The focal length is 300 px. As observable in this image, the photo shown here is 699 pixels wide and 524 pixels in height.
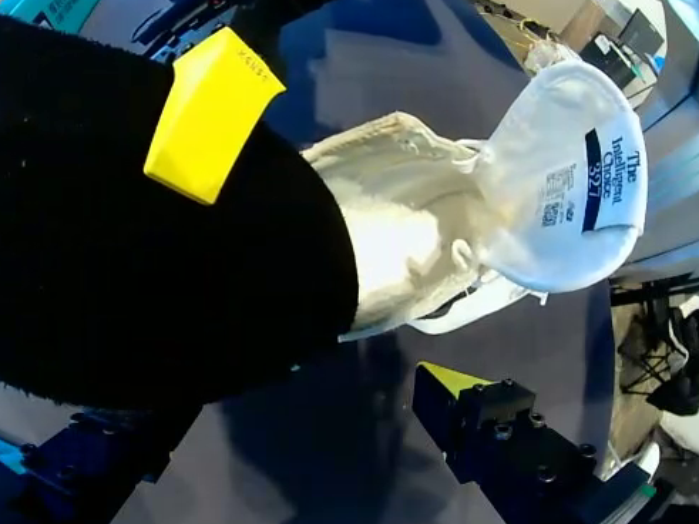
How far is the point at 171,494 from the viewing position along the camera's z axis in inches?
5.96

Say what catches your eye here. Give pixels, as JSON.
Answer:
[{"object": "insole", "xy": [43, 219]}, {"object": "white shoe", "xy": [405, 232]}]

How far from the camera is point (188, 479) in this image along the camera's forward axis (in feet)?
0.519

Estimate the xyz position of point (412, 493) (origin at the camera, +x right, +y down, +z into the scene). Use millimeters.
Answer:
(57, 182, 184)

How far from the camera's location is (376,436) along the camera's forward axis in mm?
189

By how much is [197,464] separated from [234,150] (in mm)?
217

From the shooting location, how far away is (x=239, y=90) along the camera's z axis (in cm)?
6.0

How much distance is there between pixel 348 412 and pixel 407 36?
38.0 cm

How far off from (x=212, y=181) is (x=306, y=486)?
213 millimetres

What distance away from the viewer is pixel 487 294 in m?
0.169

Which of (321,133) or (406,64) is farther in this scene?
(406,64)

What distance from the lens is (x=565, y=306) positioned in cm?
23.6

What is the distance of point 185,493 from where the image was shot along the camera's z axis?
0.154 m

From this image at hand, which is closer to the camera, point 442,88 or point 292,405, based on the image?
point 292,405

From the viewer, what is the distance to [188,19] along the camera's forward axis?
0.079m

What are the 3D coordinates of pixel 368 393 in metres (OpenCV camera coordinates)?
(0.015, 0.091, 0.194)

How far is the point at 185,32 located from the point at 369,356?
0.694 ft

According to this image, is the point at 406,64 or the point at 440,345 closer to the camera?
the point at 440,345
